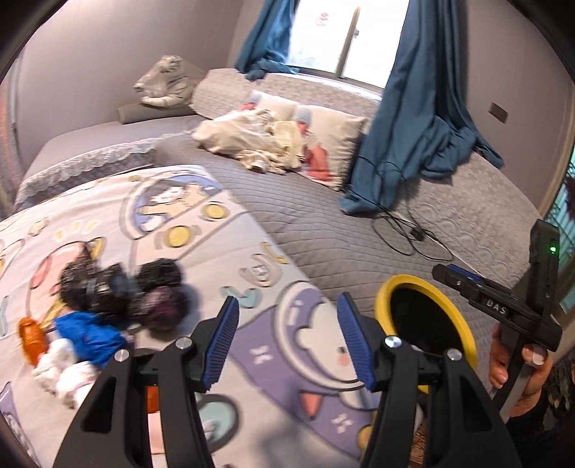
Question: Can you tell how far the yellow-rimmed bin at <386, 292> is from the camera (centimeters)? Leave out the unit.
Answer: 35.0

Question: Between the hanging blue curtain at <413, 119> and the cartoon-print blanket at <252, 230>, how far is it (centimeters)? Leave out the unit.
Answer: 95.6

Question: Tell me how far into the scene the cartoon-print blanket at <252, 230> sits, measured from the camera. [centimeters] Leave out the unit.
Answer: 37.1

